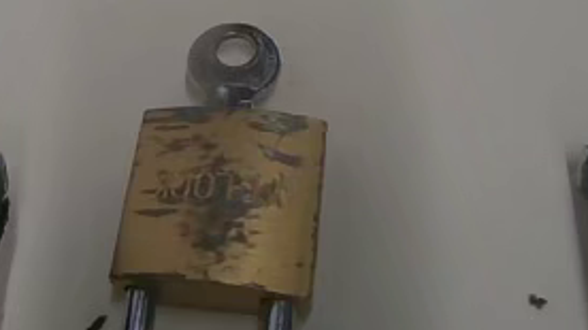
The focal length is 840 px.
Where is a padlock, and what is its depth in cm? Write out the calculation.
Position in the image: (226, 182)
Opposite edges: (119, 227), (314, 264)
Size in the image = sqrt((314 - 119)**2 + (264 - 227)**2) = 198 px
Real size ~ 2.3 cm
Depth = focal length * real size / size in the image = 840 * 2.3 / 198 = 9.8 cm
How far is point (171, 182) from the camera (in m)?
0.099
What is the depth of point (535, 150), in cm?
10.6
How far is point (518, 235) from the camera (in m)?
0.101
